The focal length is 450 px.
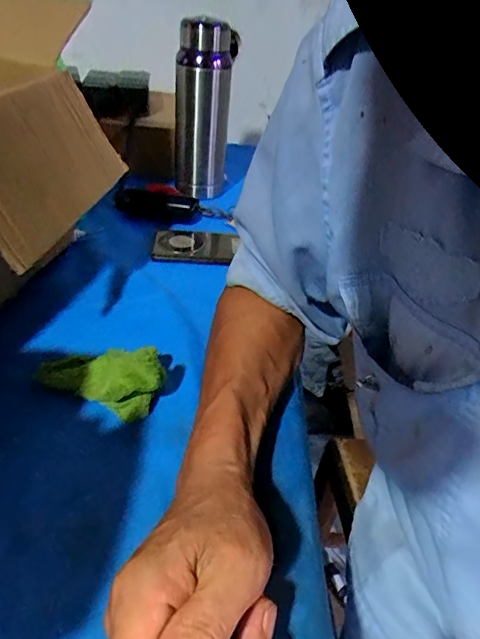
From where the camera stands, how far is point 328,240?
0.289 metres

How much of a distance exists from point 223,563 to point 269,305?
0.220 metres

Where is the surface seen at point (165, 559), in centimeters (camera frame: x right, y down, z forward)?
(-3.4, 10.9, 20.5)

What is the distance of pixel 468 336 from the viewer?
22.5 cm

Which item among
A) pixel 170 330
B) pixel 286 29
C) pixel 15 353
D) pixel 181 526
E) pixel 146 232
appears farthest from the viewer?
pixel 286 29

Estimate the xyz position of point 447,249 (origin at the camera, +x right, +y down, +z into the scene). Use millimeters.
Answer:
(104, -35, 225)

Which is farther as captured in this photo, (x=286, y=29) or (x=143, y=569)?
(x=286, y=29)

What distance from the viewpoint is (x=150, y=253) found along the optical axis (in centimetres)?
55.4

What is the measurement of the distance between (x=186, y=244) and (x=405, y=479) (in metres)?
0.396

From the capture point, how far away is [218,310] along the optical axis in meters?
0.393

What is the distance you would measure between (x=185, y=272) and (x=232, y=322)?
18.8 cm

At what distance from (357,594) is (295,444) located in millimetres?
141

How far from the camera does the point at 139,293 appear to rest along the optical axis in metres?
0.499

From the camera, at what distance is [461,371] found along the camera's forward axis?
227mm

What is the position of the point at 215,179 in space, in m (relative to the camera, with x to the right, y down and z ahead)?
(-0.039, -0.220, 0.708)

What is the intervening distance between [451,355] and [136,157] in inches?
24.47

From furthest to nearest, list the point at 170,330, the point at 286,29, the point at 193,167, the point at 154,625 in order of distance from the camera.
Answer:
the point at 286,29 → the point at 193,167 → the point at 170,330 → the point at 154,625

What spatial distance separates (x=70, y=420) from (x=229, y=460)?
156 mm

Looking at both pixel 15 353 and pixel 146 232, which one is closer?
pixel 15 353

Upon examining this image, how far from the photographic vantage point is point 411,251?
24.2 centimetres

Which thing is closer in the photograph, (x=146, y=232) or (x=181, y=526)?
(x=181, y=526)

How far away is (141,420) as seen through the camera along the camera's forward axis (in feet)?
1.188

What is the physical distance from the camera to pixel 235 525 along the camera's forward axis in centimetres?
21.9
